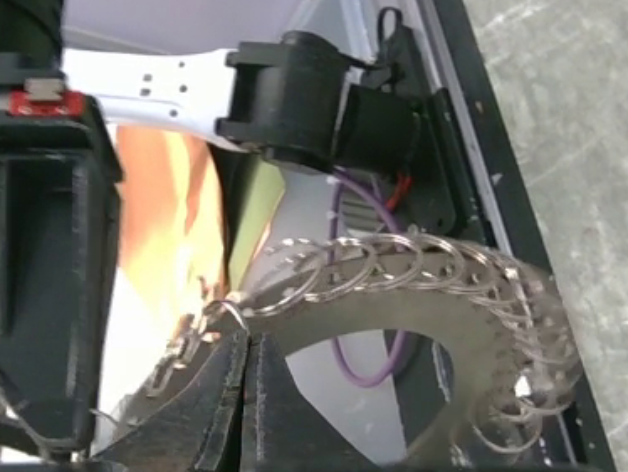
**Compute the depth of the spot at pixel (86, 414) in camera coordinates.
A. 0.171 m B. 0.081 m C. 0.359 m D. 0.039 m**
A

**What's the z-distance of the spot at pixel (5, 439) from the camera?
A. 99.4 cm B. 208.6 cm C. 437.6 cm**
A

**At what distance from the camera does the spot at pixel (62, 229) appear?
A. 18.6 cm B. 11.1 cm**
A

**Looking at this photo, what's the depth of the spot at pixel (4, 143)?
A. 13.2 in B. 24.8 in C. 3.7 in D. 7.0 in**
D

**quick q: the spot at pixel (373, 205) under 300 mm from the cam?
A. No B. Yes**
A

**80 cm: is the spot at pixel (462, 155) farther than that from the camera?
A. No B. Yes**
A

